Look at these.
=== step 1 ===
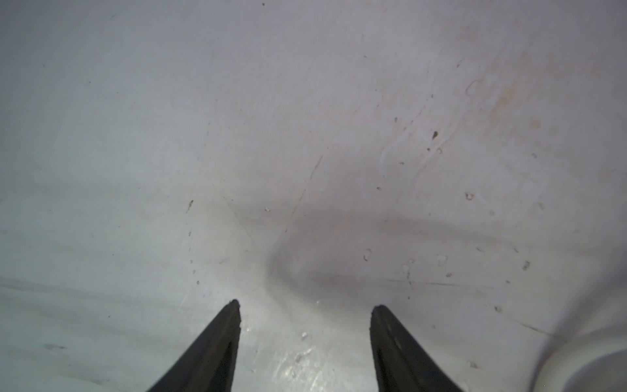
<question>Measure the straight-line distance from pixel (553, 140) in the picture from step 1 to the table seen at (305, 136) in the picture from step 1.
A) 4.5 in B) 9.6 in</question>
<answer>A</answer>
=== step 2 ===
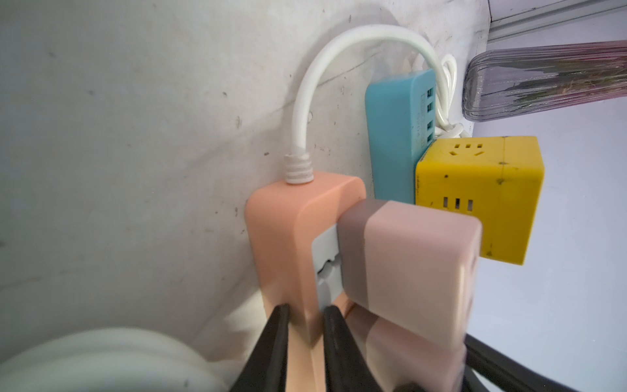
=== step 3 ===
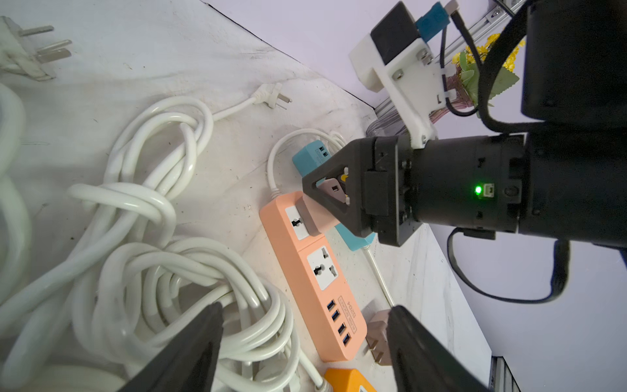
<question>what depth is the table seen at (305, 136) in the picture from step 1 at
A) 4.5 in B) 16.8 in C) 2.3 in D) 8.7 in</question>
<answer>A</answer>
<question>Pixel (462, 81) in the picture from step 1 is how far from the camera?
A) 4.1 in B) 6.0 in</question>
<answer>A</answer>
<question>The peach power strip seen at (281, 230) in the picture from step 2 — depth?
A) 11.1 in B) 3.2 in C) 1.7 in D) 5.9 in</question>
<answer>B</answer>
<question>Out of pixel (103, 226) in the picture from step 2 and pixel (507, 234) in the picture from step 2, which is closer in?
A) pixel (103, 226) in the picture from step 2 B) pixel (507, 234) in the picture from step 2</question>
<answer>A</answer>
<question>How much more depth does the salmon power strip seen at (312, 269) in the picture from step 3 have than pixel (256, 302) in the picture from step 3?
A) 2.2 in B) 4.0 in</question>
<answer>A</answer>
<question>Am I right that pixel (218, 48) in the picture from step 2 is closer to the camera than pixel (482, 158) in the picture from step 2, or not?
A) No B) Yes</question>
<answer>B</answer>
